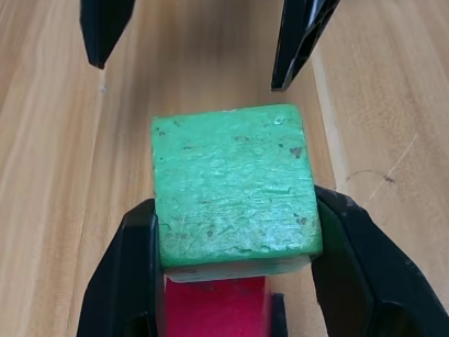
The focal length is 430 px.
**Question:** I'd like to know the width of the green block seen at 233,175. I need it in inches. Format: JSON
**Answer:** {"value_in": 1.5}

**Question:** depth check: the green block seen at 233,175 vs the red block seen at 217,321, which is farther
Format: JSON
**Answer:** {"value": "red block"}

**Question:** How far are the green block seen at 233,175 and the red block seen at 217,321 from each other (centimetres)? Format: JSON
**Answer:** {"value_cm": 7.2}

